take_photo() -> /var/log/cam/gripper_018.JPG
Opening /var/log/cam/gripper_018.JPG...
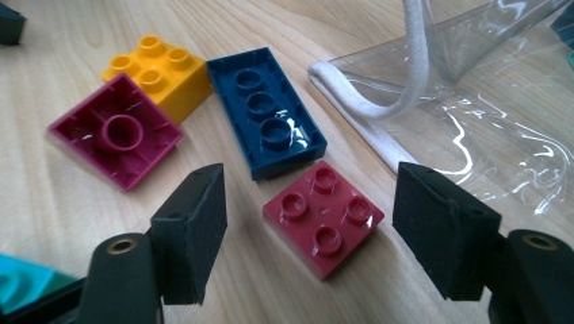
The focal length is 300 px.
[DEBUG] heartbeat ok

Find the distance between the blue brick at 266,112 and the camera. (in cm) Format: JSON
{"answer_cm": 12.2}
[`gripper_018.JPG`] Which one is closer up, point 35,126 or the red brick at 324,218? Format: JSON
{"answer": "red brick at 324,218"}
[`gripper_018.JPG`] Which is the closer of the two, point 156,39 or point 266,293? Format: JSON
{"answer": "point 266,293"}
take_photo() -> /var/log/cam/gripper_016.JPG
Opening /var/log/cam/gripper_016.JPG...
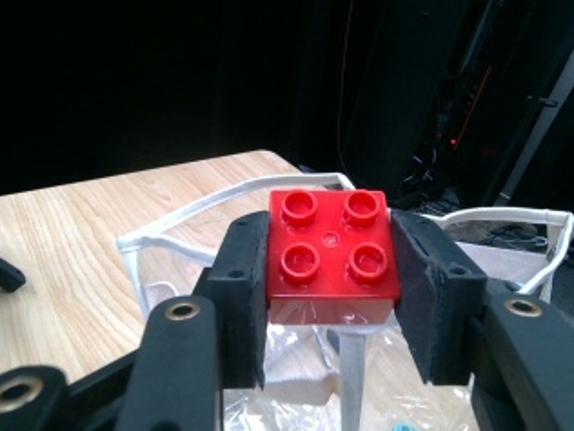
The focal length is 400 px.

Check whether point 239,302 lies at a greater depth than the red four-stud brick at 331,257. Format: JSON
{"answer": false}
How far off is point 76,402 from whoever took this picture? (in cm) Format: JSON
{"answer_cm": 6.0}
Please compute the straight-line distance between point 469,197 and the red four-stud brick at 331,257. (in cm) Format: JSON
{"answer_cm": 193.5}
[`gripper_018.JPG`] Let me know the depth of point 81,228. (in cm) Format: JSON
{"answer_cm": 10.6}
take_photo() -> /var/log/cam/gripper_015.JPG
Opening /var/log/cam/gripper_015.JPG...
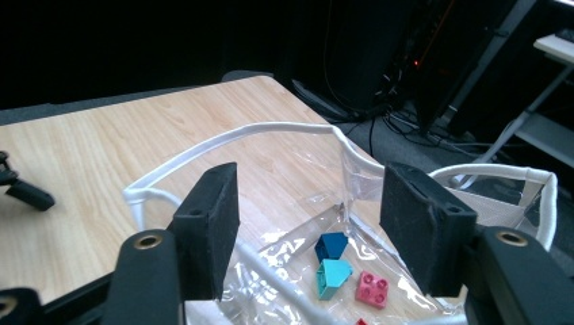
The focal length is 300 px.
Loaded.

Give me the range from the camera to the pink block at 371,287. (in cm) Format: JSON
{"answer_cm": 32.7}
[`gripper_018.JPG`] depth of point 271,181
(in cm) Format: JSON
{"answer_cm": 12.0}
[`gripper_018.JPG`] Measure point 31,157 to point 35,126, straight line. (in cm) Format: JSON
{"answer_cm": 1.7}
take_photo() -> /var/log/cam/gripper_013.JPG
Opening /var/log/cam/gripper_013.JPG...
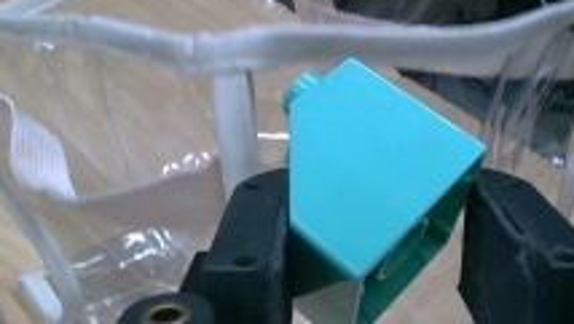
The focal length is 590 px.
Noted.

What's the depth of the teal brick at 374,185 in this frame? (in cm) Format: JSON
{"answer_cm": 9.1}
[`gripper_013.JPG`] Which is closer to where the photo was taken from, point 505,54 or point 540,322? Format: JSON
{"answer": "point 540,322"}
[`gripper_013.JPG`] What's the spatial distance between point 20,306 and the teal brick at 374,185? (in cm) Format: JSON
{"answer_cm": 28.0}
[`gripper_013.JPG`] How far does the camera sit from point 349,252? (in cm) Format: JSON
{"answer_cm": 8.4}
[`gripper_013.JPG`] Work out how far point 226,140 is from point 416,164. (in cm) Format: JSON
{"answer_cm": 7.2}
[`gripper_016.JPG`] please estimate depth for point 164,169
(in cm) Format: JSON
{"answer_cm": 62.4}
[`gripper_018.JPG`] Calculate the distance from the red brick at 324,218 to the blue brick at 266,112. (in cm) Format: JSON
{"answer_cm": 5.0}
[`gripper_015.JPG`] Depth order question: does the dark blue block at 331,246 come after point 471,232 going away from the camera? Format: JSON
{"answer": true}
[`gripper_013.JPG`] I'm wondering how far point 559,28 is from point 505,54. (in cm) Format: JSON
{"answer_cm": 4.1}
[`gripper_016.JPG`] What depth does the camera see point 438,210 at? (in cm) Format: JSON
{"answer_cm": 201.3}
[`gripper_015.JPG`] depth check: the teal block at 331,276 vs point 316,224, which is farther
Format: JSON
{"answer": "point 316,224"}
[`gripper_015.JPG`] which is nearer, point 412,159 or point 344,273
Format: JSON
{"answer": "point 344,273"}
